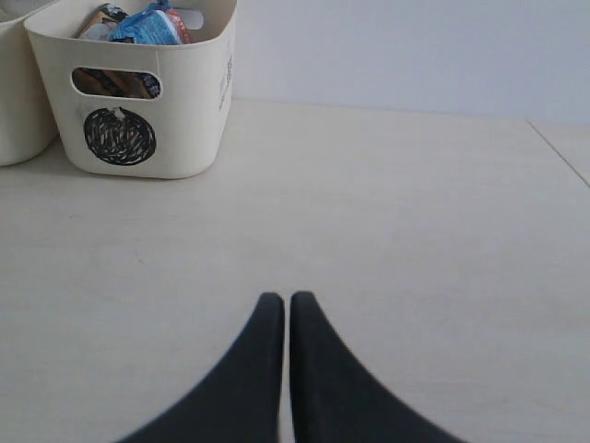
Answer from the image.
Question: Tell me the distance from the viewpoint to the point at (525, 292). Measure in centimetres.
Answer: 38.0 cm

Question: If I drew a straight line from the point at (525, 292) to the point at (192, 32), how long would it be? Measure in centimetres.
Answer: 49.4 cm

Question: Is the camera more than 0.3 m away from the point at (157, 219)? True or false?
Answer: True

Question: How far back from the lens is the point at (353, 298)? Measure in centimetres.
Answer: 35.9 cm

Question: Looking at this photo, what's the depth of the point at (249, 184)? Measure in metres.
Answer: 0.483 m

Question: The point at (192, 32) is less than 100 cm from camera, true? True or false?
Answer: True

